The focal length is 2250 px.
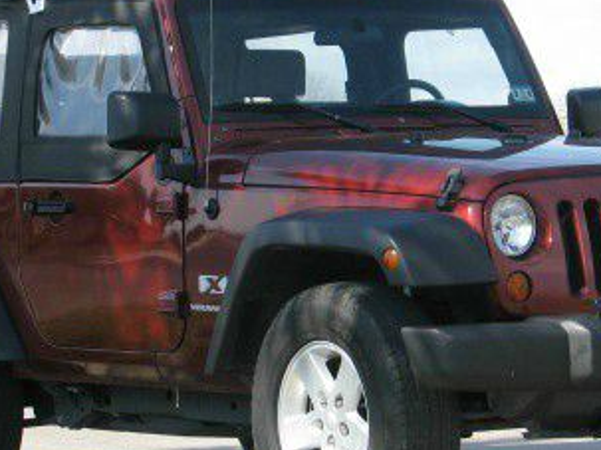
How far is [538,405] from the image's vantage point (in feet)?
25.0

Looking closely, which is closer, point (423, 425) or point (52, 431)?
point (423, 425)

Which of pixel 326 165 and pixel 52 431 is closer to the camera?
pixel 326 165

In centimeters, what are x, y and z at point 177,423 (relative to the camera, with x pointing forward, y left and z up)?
(932, 51, -82)

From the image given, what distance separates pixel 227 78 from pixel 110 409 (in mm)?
1555

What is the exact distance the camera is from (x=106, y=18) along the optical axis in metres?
9.24

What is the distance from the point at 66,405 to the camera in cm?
968

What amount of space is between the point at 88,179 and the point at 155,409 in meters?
0.97

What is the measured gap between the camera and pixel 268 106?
8.80 metres

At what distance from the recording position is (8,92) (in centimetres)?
961

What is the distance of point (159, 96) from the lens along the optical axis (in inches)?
336

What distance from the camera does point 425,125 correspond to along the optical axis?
896 centimetres

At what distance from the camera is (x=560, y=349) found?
24.5 feet

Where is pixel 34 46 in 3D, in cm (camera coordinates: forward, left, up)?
(954, 112, 75)

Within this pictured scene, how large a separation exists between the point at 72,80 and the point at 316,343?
2025 millimetres

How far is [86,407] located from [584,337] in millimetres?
2820

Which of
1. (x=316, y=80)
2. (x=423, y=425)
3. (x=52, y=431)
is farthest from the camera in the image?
(x=52, y=431)

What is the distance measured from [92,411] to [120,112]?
167 centimetres

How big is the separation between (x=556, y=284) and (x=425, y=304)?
48 cm

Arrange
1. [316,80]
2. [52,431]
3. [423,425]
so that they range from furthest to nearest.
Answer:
[52,431] > [316,80] > [423,425]

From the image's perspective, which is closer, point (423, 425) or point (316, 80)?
point (423, 425)

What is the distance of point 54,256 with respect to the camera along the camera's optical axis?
9.19m

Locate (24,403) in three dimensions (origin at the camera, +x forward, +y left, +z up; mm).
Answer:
(9915, 1212, -785)
